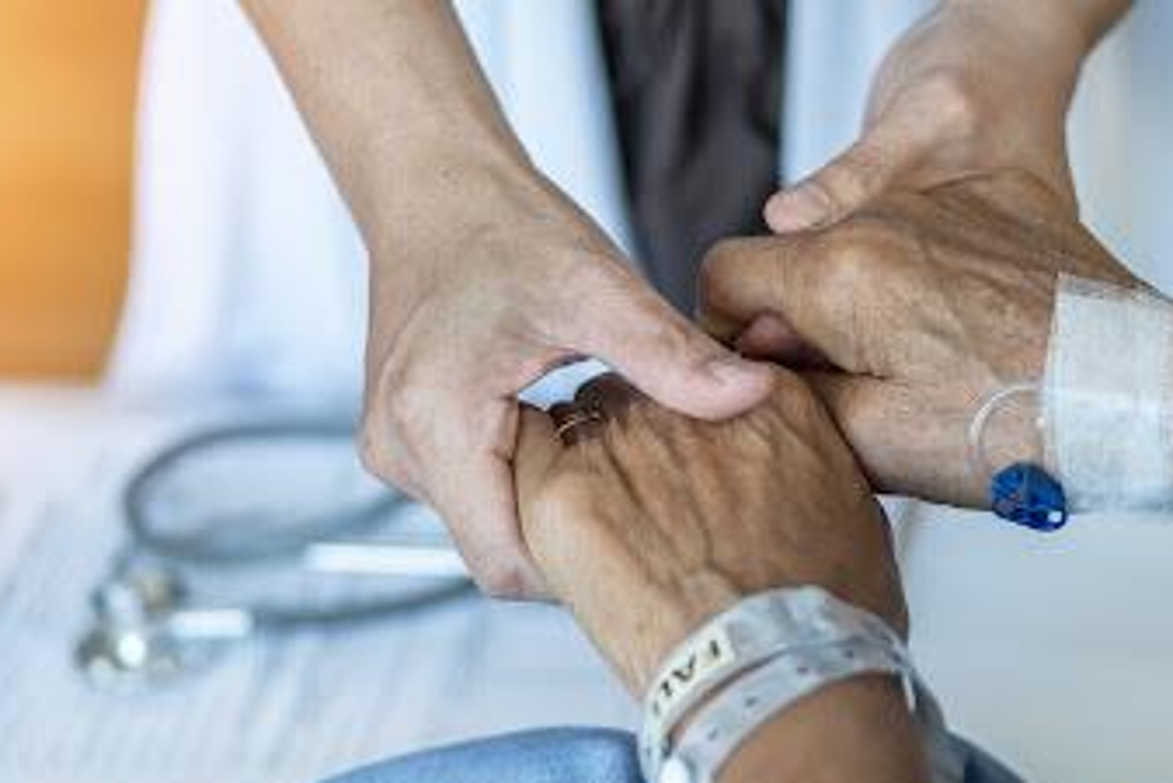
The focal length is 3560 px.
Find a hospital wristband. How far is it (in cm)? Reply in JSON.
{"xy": [743, 652], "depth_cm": 87.0}
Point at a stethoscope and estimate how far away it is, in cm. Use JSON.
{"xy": [255, 537], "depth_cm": 132.6}
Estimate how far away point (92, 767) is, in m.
1.209
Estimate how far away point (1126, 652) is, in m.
1.256
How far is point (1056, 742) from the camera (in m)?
1.215
